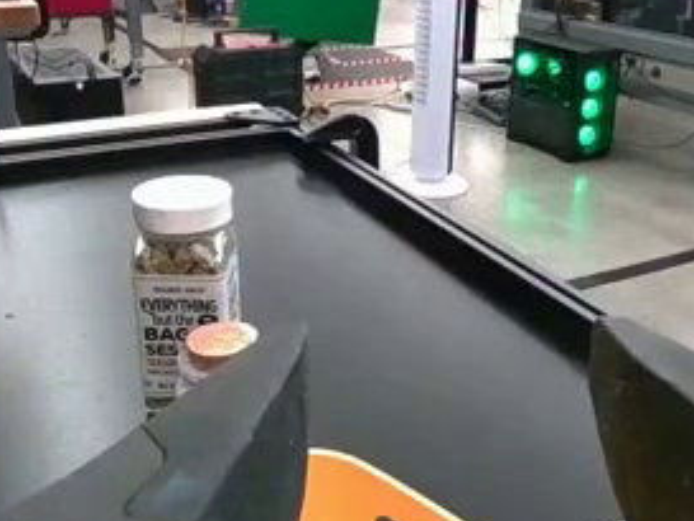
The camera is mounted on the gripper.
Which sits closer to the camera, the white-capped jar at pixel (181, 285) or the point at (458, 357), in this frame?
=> The white-capped jar at pixel (181, 285), I think.
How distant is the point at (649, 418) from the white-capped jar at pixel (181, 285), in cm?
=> I'd say 31.4 cm.
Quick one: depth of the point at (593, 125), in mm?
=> 3630 mm.
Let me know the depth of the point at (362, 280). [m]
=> 0.594 m from the camera.
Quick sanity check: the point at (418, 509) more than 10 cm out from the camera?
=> yes
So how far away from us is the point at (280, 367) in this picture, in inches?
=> Looks like 3.5 in.
